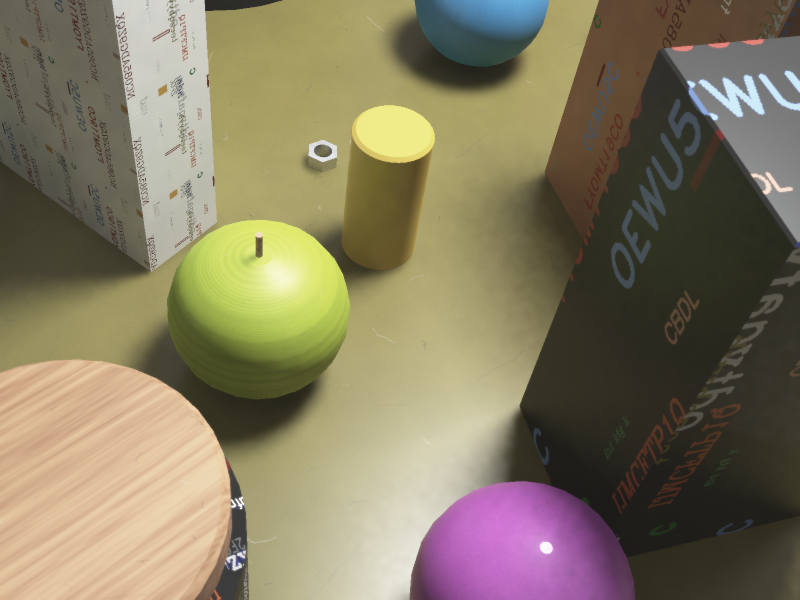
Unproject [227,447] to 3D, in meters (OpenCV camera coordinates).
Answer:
(-0.062, 0.053, 0.345)

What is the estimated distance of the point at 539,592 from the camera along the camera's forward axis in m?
0.256

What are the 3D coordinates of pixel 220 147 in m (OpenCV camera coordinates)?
(-0.082, -0.070, 0.439)

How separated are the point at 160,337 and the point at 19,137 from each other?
10.4cm

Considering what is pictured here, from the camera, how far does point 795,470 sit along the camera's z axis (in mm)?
311

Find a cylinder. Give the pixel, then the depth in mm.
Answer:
[386, 186], 364 mm

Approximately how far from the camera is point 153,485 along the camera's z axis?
214 millimetres

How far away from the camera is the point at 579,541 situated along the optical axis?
0.873ft

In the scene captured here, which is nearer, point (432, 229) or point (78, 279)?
point (78, 279)

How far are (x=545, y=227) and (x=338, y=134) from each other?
0.107m

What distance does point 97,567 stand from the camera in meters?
0.201

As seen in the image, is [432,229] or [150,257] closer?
[150,257]

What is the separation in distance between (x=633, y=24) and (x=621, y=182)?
0.119 m

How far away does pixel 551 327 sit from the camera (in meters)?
0.328

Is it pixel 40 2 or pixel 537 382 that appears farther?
pixel 537 382

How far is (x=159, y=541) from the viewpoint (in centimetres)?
20.6

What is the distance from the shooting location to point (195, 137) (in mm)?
363

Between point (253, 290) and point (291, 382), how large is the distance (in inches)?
1.45
